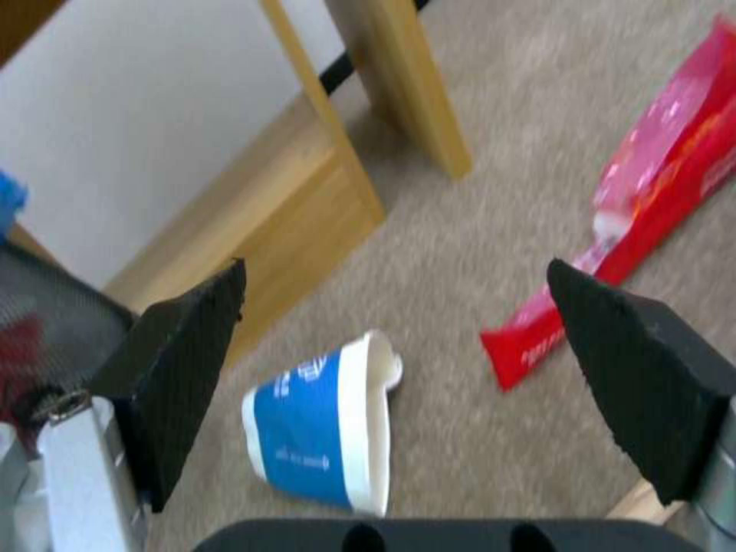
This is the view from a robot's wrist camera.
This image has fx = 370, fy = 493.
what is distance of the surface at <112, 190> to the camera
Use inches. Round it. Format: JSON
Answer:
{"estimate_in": 38}
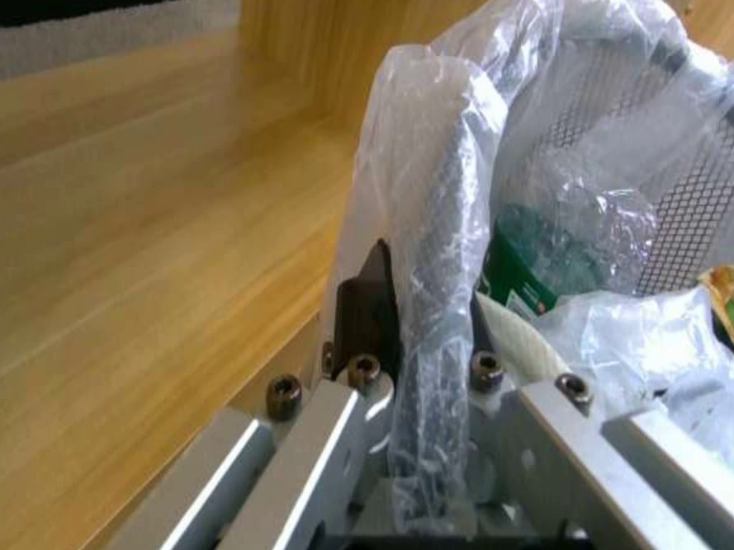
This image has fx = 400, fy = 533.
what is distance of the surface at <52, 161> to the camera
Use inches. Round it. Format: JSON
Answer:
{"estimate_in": 17}
